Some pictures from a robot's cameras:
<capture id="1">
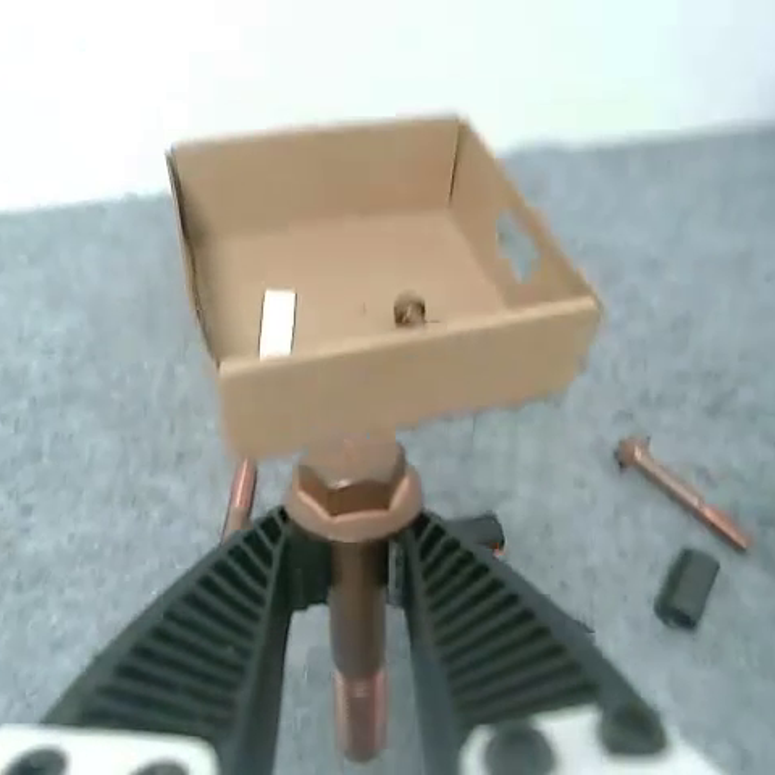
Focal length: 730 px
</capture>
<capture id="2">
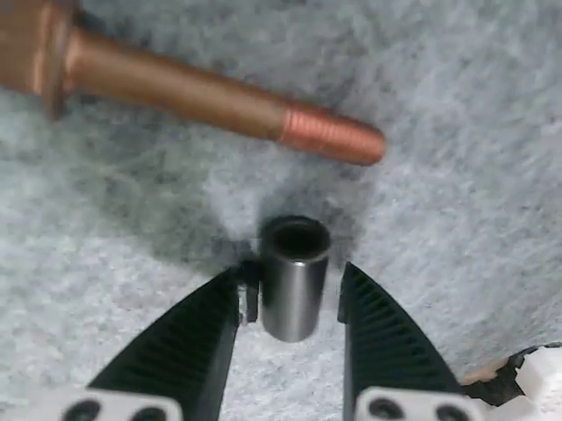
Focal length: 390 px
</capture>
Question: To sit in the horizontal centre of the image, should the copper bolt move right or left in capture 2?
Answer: Right

